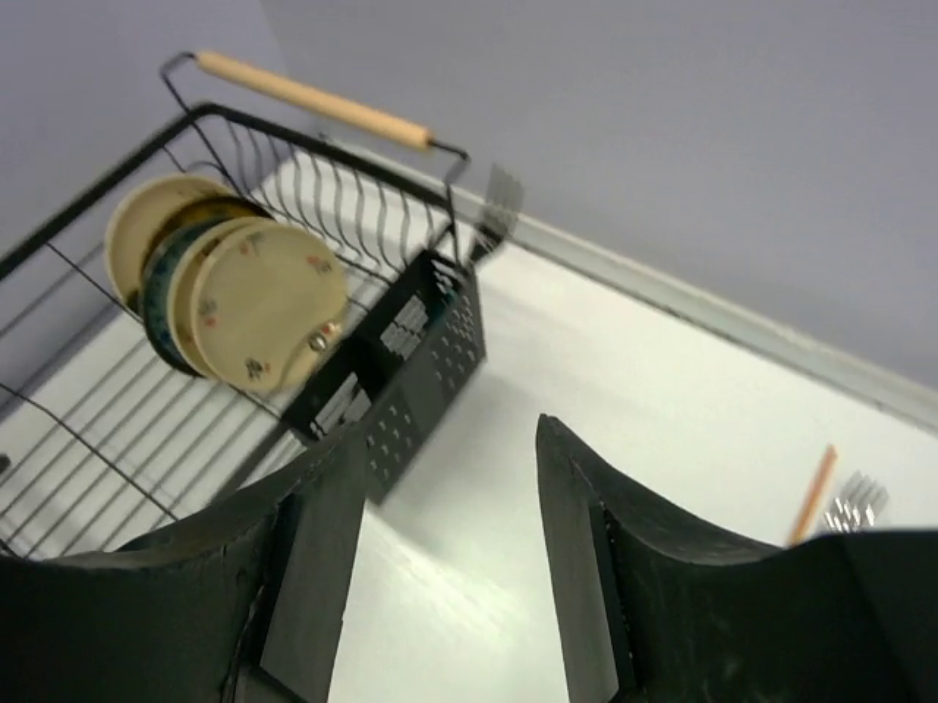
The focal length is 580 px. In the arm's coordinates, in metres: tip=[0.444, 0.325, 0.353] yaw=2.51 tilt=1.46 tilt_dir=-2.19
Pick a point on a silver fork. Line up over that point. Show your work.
Silver fork: at (855, 508)
Going straight down, the gripper lands at: (520, 629)
Gap right in the image: about 0.257 m
Gap up in the image: about 0.075 m
Image right, in the arm's axes = (cos(yaw), sin(yaw)) = (cos(2.51), sin(2.51)) = (-0.807, 0.590)
Image up, in the arm's axes = (-sin(yaw), cos(yaw)) = (-0.590, -0.807)
Move = gap right * image right + gap up * image up = 0.257 * (-0.807, 0.590) + 0.075 * (-0.590, -0.807) = (-0.252, 0.091) m
Target = tip + move = (0.444, 0.325) + (-0.252, 0.091) = (0.192, 0.416) m
Length of the move = sqrt((-0.252)^2 + 0.091^2) = 0.268 m
Lined up before the move (within 0.02 m)? 0.268 >= 0.02, so no
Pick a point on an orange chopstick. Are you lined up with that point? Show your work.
Orange chopstick: at (825, 469)
Going straight down, the gripper lands at: (520, 629)
Gap right in the image: about 0.246 m
Gap up in the image: about 0.107 m
Image right, in the arm's axes = (cos(yaw), sin(yaw)) = (cos(2.51), sin(2.51)) = (-0.807, 0.590)
Image up, in the arm's axes = (-sin(yaw), cos(yaw)) = (-0.590, -0.807)
Move = gap right * image right + gap up * image up = 0.246 * (-0.807, 0.590) + 0.107 * (-0.590, -0.807) = (-0.262, 0.059) m
Target = tip + move = (0.444, 0.325) + (-0.262, 0.059) = (0.182, 0.384) m
Length of the move = sqrt((-0.262)^2 + 0.059^2) = 0.269 m
Lined up (within 0.02 m)? 0.269 >= 0.02, so no
